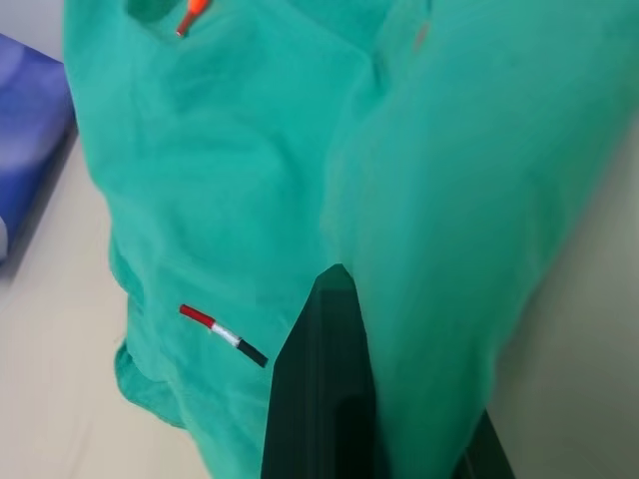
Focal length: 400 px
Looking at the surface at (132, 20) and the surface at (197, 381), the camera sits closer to the surface at (197, 381).
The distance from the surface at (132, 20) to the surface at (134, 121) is 0.048m.
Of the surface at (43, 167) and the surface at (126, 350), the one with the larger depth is the surface at (43, 167).
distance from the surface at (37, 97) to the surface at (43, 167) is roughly 0.074m
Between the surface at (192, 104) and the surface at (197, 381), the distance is 0.109m.
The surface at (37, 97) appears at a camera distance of 0.414m.
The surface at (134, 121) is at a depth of 0.175m.
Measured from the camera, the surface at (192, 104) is 0.160m away.
